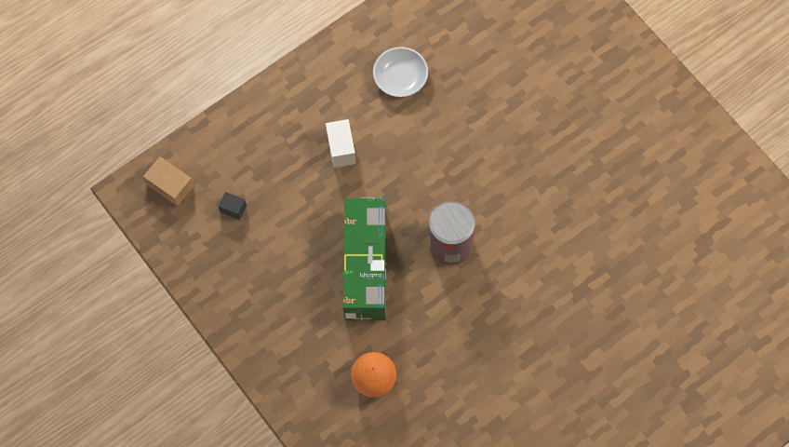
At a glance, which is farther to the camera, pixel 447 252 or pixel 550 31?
pixel 550 31

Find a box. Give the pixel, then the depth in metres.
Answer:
(365, 259), 2.741 metres

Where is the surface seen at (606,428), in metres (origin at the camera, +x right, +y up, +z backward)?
(0.340, -0.330, -2.704)

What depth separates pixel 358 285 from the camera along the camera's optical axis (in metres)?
2.725

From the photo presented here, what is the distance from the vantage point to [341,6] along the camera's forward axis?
12.922ft

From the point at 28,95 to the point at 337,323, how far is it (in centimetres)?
140.5

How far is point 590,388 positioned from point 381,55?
68.4 centimetres

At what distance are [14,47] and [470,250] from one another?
1.584 m

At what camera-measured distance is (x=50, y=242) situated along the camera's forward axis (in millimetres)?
3742

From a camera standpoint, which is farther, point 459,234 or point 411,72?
point 411,72

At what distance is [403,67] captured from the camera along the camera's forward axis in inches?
115.46

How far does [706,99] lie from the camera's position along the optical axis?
2906 millimetres

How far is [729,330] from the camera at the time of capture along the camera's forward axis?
2.759m

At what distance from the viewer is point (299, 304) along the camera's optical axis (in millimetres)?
2787

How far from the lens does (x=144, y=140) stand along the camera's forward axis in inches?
150.64

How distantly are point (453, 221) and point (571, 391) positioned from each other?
337 mm

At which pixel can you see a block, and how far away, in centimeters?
(232, 206), 281.9 centimeters

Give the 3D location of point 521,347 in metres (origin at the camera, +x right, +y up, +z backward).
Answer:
(0.208, -0.204, -2.754)

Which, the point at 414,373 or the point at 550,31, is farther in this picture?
the point at 550,31
